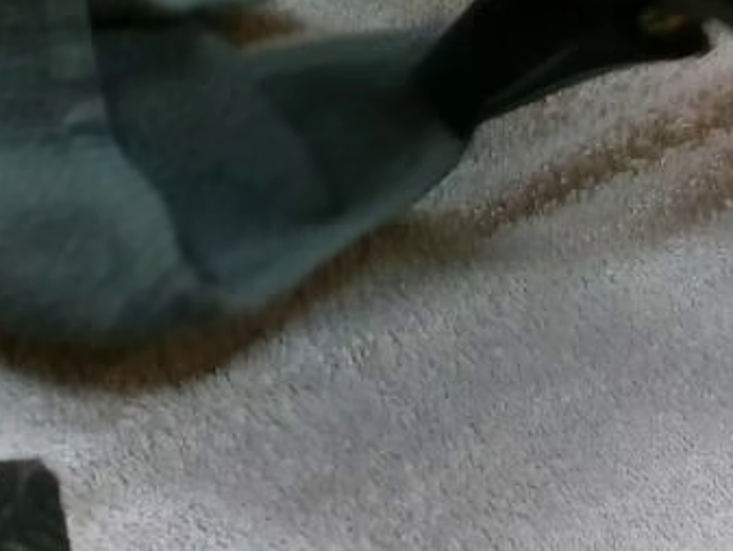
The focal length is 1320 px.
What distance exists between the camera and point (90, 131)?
0.364 metres

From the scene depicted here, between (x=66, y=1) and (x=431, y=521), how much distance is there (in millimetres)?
167

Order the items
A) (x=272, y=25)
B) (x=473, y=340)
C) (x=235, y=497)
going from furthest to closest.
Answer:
(x=272, y=25), (x=473, y=340), (x=235, y=497)

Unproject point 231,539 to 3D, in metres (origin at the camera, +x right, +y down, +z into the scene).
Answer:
(-0.034, 0.066, 0.336)

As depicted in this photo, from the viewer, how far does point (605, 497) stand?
37.0 cm

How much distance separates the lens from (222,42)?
420mm

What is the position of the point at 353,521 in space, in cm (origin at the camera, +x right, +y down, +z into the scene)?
(-0.3, 6.4, 34.7)

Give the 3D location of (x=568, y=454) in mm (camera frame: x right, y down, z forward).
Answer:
(57, 50, 375)

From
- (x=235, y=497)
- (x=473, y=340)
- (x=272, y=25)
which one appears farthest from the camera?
(x=272, y=25)

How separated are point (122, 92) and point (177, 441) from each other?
0.109 m

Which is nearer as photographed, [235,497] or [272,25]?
[235,497]

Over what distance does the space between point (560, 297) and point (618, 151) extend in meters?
0.072

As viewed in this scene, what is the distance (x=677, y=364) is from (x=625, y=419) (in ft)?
0.098

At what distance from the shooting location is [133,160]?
0.377m

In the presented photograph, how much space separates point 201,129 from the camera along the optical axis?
0.394m

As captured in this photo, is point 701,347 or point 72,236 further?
point 701,347

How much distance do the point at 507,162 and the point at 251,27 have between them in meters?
0.098

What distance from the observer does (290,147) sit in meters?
0.399

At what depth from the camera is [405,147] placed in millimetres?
404

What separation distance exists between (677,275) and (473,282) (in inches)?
2.80

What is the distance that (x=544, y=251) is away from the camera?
0.418 metres

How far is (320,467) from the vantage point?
35.4 cm
